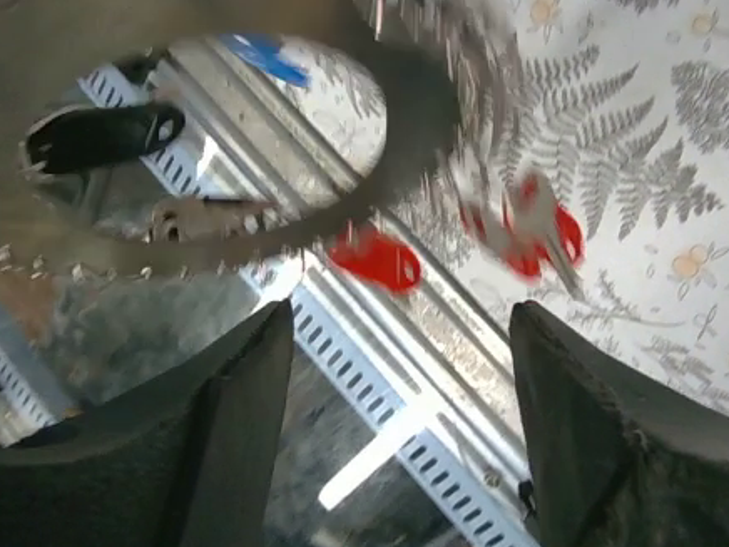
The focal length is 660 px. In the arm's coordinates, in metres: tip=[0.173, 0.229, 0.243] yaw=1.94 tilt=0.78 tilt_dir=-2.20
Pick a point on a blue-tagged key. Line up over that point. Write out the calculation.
Blue-tagged key: pixel (268, 57)
Going straight down, the gripper lands at: (615, 168)
Offset right in the image ≈ -0.231 m
Offset up in the image ≈ 0.060 m
Image right, in the arm's axes = (cos(yaw), sin(yaw)) = (cos(1.94), sin(1.94)) = (-0.361, 0.933)
Image up, in the arm's axes = (-sin(yaw), cos(yaw)) = (-0.933, -0.361)
Move = offset right · image right + offset up · image up = -0.231 · (-0.361, 0.933) + 0.060 · (-0.933, -0.361) = (0.027, -0.237) m
Goal = tip + move = (0.173, 0.229) + (0.027, -0.237) = (0.200, -0.008) m
Distance to move = √(0.027² + (-0.237)²) = 0.239 m
Already lined up (within 0.02 m)? 0.239 ≥ 0.02, so no
